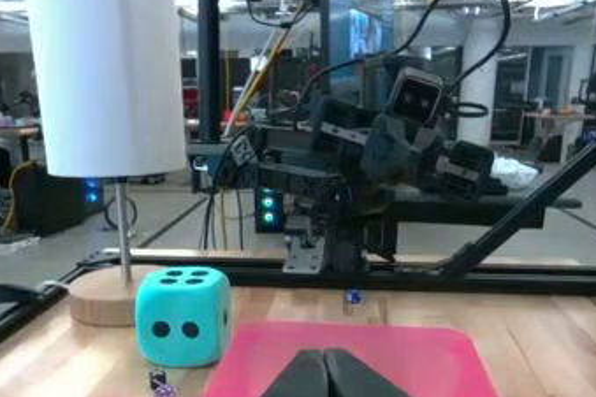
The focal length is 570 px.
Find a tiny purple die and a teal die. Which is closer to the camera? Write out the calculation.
Tiny purple die: pixel (164, 394), depth ≈ 47.9 cm
Teal die: pixel (183, 306), depth ≈ 52.8 cm
Comparison: 47.9 < 52.8
Closer: tiny purple die
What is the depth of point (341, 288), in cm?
76.1
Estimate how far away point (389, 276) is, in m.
0.75
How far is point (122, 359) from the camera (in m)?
0.56
